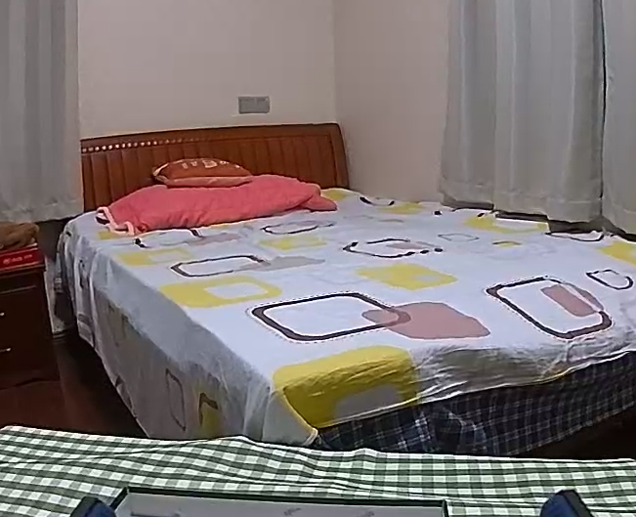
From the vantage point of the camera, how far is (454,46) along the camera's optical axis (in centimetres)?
227.3

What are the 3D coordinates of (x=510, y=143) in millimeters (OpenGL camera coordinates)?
(703, 441, -2113)

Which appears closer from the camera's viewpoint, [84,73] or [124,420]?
[124,420]

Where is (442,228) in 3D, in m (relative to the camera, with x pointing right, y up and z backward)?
(0.418, 0.107, -2.003)

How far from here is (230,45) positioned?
293.5 cm

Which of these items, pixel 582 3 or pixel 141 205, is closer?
pixel 582 3

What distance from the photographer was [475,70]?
2.242 meters

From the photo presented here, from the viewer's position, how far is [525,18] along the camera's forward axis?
197.9 cm

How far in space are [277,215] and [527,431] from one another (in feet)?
5.430

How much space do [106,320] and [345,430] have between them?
110.3cm

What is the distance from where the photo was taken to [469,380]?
3.004ft

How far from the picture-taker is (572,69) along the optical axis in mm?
1801

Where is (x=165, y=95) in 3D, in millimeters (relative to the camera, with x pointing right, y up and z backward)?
(-738, 814, -2803)

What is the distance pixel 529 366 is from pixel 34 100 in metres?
2.312

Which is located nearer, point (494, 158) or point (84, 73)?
point (494, 158)

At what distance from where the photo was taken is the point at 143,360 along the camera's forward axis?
132.7 cm

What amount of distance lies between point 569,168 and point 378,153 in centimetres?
129.9

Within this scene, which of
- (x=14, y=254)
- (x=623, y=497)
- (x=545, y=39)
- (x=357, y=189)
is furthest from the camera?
(x=357, y=189)

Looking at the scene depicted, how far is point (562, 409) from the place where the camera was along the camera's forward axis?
1.060 meters

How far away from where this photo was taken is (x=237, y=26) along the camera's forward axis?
2941 millimetres

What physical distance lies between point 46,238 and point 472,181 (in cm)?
186.0

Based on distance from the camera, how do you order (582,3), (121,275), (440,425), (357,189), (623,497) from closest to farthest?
1. (623,497)
2. (440,425)
3. (121,275)
4. (582,3)
5. (357,189)

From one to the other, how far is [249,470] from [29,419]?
5.182 feet
